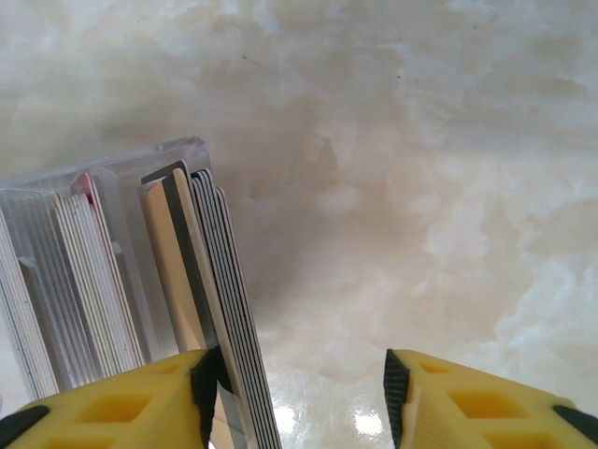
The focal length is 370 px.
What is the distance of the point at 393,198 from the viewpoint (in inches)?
6.26

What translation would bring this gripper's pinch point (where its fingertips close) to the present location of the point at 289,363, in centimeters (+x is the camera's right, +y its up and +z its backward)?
(-0.5, -2.8, -7.8)

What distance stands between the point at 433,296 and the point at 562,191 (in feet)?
0.235

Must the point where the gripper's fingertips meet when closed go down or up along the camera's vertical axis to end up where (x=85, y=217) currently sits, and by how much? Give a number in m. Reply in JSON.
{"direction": "up", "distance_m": 0.038}

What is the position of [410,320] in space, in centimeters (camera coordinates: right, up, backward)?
(5.1, -4.2, -16.8)

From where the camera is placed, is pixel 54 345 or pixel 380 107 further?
pixel 380 107

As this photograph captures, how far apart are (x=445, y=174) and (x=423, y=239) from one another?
0.030 metres

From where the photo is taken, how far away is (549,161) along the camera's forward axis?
6.15 inches

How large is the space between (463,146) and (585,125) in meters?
0.052

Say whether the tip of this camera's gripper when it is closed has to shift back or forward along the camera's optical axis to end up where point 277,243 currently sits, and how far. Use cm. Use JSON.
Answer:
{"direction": "forward", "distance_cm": 6.9}

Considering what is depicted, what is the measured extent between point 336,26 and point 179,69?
0.067m

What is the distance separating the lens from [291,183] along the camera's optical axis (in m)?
0.158

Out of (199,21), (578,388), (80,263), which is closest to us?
(80,263)

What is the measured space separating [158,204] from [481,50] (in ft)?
0.461

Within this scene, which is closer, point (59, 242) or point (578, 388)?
point (59, 242)

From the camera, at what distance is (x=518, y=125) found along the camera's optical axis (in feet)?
0.505

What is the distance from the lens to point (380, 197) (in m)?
0.159

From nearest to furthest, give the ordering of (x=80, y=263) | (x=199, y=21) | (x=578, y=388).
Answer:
1. (x=80, y=263)
2. (x=199, y=21)
3. (x=578, y=388)

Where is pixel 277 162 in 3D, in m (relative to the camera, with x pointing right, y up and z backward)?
(-0.009, 0.028, -0.157)

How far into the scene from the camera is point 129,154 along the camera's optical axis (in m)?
0.155

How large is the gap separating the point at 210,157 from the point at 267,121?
29mm

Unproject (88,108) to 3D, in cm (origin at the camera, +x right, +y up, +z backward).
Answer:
(-8.9, 5.0, -15.4)

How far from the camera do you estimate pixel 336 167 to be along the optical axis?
15.7cm

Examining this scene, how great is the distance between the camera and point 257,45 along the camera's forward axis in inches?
5.88

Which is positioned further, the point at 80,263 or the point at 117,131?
the point at 117,131

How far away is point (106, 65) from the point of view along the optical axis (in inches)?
5.94

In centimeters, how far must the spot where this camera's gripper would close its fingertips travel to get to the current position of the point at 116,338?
5.4
